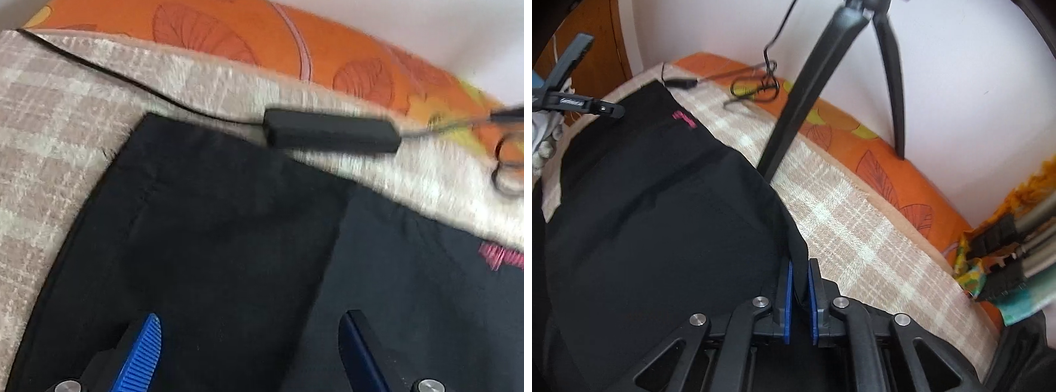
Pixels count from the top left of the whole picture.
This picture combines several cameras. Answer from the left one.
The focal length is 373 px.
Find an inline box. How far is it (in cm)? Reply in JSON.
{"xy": [329, 130], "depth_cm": 17.3}
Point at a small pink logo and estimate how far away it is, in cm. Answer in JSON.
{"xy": [506, 257], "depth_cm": 17.9}
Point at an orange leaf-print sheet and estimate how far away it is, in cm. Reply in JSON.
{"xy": [258, 28], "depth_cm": 22.8}
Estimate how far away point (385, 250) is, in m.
0.167
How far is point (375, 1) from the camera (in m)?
0.232
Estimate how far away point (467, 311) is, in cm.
15.6
